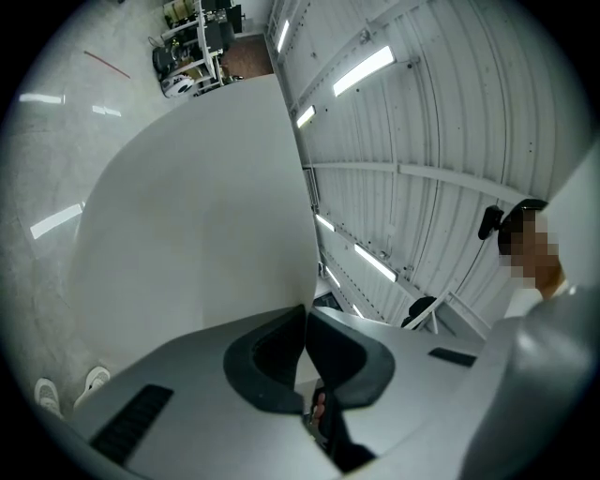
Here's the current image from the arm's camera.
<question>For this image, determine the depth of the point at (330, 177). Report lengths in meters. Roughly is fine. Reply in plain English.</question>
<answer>4.0 m, roughly.</answer>
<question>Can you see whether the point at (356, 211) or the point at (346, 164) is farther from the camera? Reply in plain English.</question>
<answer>The point at (356, 211) is further away.</answer>
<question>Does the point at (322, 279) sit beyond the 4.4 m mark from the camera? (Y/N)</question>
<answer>Y.</answer>
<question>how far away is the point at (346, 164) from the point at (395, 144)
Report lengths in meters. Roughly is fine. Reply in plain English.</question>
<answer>Around 1.4 m, point to point.</answer>
